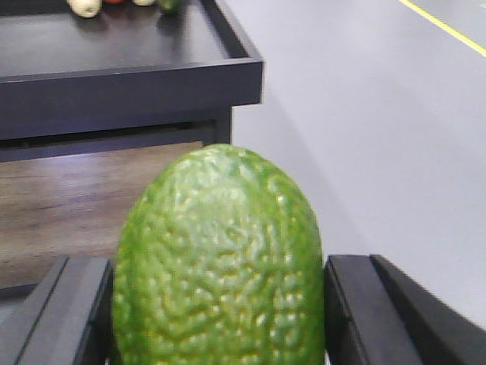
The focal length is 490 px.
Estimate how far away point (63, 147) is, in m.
1.10
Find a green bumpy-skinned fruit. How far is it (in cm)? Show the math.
Pixel: (217, 292)
Endpoints: (114, 279), (322, 279)
Apparent size = 322 - 114 = 208 px
Real size: about 4.7 cm
Distance from the camera = focal length * real size / apparent size = 490 * 4.7 / 208 = 11.1 cm
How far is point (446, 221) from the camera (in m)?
1.76
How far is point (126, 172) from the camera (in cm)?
118.0
